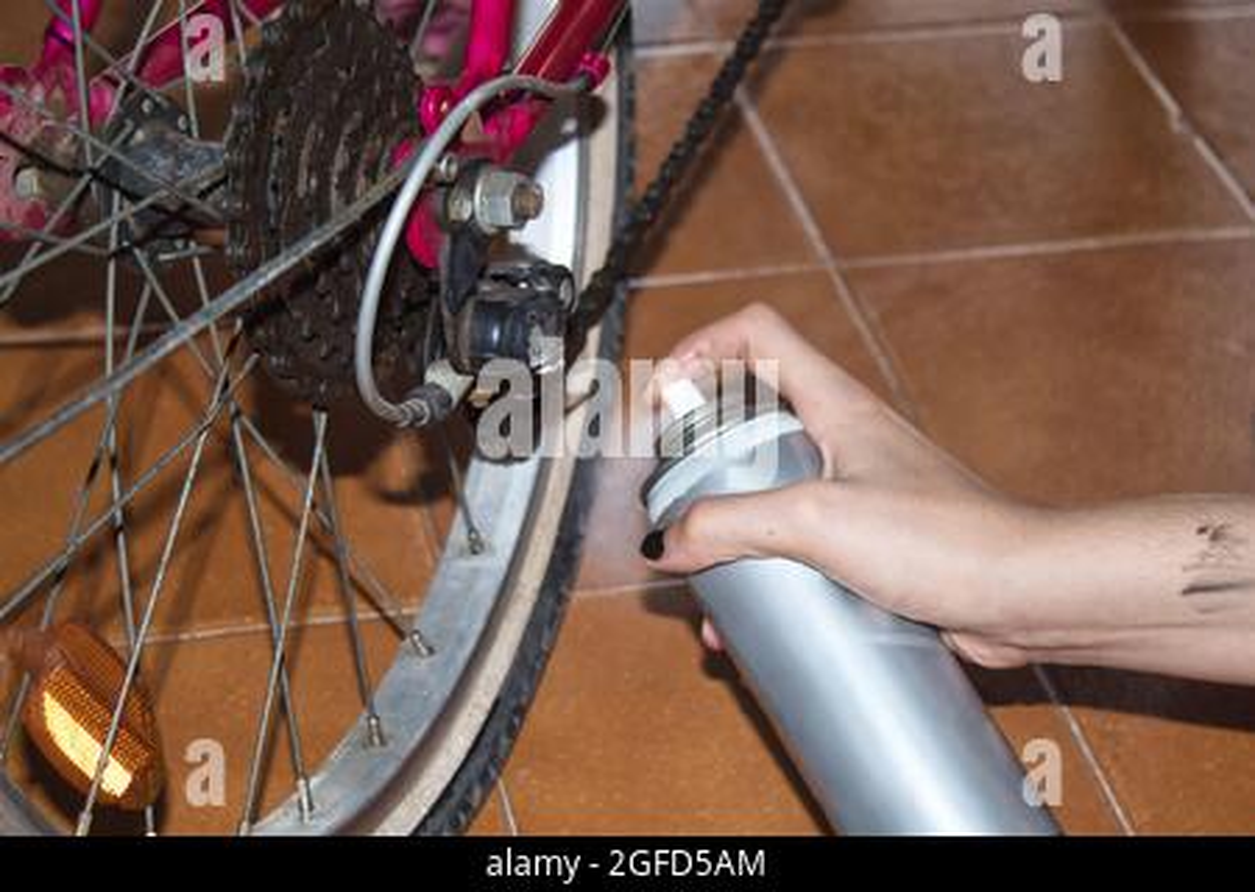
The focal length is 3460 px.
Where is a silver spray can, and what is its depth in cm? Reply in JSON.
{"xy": [838, 653], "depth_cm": 121.5}
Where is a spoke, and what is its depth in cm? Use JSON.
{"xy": [149, 606], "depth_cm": 129.3}
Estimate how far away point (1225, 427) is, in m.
1.606
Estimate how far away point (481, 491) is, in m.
1.423
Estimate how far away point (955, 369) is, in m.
1.643
